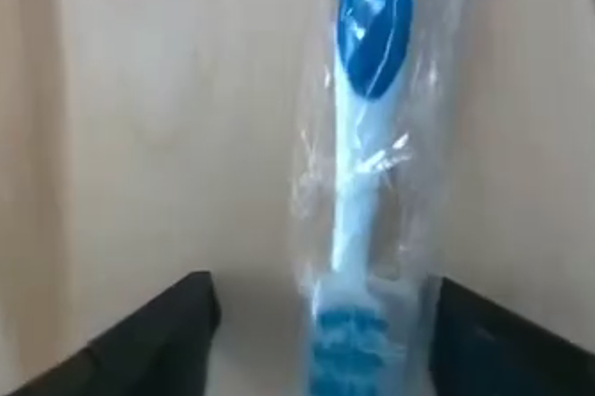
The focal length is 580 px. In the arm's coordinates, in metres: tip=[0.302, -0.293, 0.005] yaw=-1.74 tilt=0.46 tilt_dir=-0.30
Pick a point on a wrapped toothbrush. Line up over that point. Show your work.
Wrapped toothbrush: at (361, 192)
Going straight down, the gripper lands at: (314, 313)
Gap right in the image ≈ 0.006 m
Gap up in the image ≈ 0.021 m
Image right, in the arm's axes = (cos(yaw), sin(yaw)) = (cos(-1.74), sin(-1.74)) = (-0.168, -0.986)
Image up, in the arm's axes = (-sin(yaw), cos(yaw)) = (0.986, -0.168)
Move = gap right × image right + gap up × image up = 0.006 × (-0.168, -0.986) + 0.021 × (0.986, -0.168) = (0.020, -0.009) m
New position = tip + move = (0.302, -0.293) + (0.020, -0.009) = (0.322, -0.302) m
Length of the move = √(0.020² + (-0.009)²) = 0.022 m
Lined up to begin with (within 0.02 m)? 0.022 ≥ 0.02, so no
